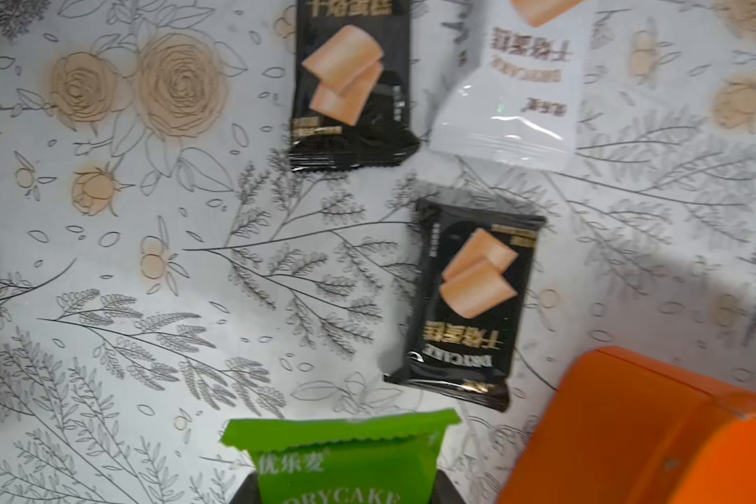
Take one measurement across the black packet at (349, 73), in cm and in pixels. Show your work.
Physical size ≈ 4.3 cm
Opposite edges: (296, 73), (409, 73)
Size in pixels = 409 - 296 = 113 px
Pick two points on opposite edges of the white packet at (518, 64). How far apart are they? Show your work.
Physical size ≈ 4.3 cm
Opposite edges: (467, 57), (582, 74)
Size in pixels = √((582 - 467)² + (74 - 57)²) = 116 px
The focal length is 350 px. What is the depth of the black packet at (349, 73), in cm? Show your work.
Depth = focal length × physical size / size in pixels = 350 × 4.3 / 113 = 13.3 cm
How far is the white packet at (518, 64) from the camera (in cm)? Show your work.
Depth = focal length × physical size / size in pixels = 350 × 4.3 / 116 = 13.0 cm
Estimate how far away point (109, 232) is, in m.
0.15
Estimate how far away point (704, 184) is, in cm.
14.8
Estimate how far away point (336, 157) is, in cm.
14.2
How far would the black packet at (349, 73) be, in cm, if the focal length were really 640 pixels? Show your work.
Depth = focal length × physical size / size in pixels = 640 × 4.3 / 113 = 24.4 cm
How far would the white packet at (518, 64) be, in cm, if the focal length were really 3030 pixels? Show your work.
Depth = focal length × physical size / size in pixels = 3030 × 4.3 / 116 = 112.3 cm
